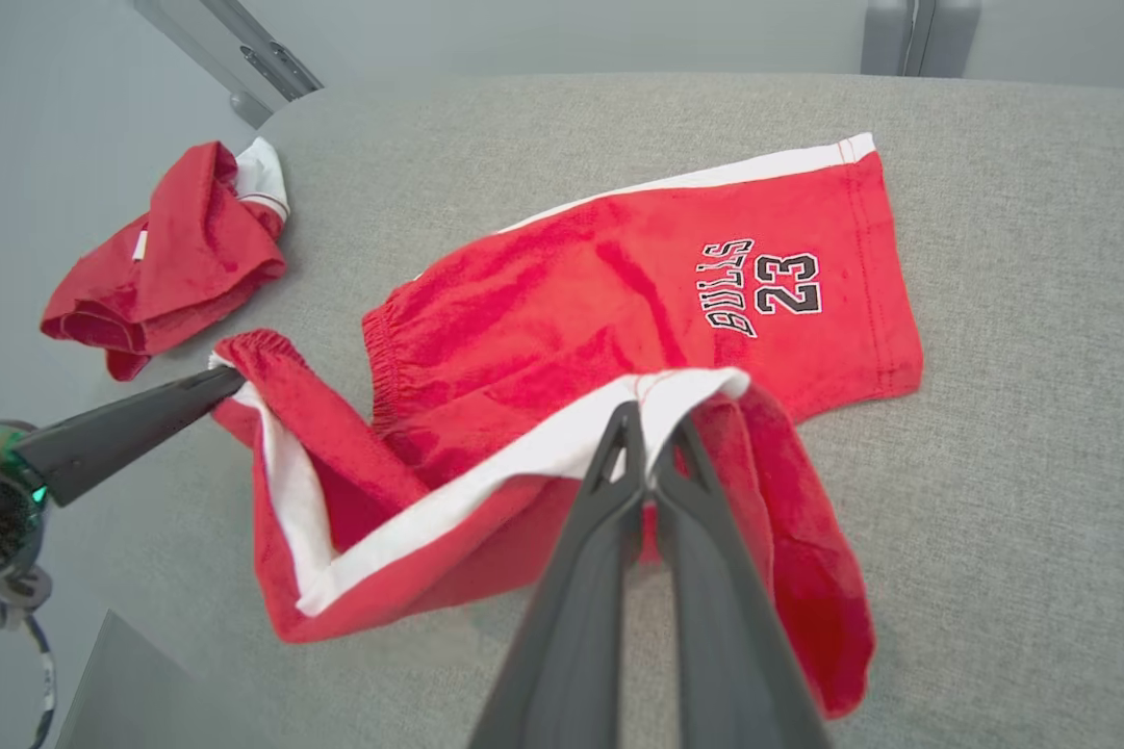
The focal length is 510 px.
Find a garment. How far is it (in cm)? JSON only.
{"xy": [175, 272], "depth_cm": 35.9}
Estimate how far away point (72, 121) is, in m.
0.629
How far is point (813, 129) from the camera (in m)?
0.311
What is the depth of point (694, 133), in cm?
33.3
